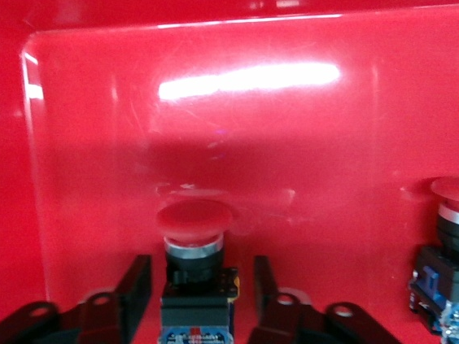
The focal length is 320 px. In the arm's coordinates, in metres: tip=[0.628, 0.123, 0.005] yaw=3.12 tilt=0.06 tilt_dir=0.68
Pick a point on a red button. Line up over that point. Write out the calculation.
Red button: at (194, 258)
Where the gripper would land: (201, 271)
Gap right in the image ≈ -0.001 m
Gap up in the image ≈ 0.016 m
Image right, in the arm's axes = (cos(yaw), sin(yaw)) = (cos(3.12), sin(3.12)) = (-1.000, 0.022)
Image up, in the arm's axes = (-sin(yaw), cos(yaw)) = (-0.022, -1.000)
Move = gap right × image right + gap up × image up = -0.001 × (-1.000, 0.022) + 0.016 × (-0.022, -1.000) = (0.001, -0.016) m
Target = tip + move = (0.628, 0.123) + (0.001, -0.016) = (0.629, 0.107) m
Length of the move = √(0.001² + (-0.016)²) = 0.016 m
Lined up before moving (within 0.02 m)? 0.016 < 0.02, so yes
